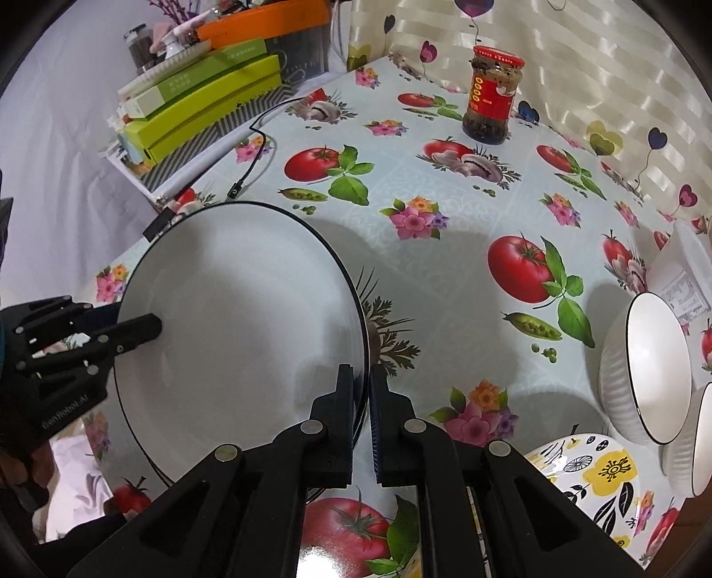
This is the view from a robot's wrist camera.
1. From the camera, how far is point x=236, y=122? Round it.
0.37 metres
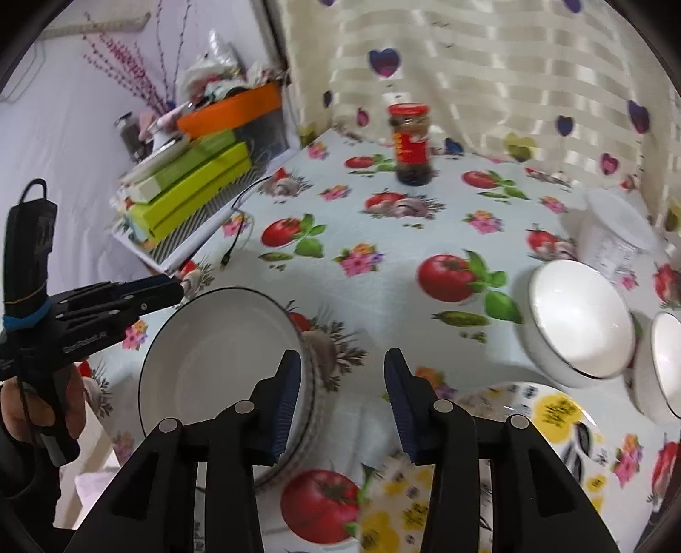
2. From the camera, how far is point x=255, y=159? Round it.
0.60 metres
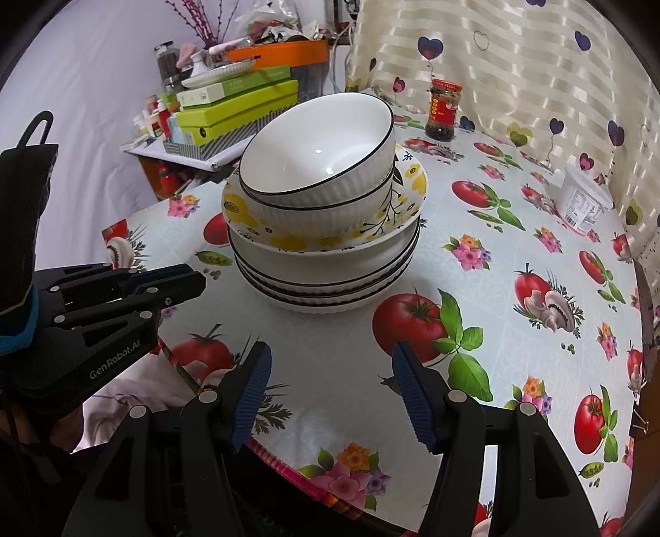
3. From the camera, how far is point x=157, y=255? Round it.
0.27 metres
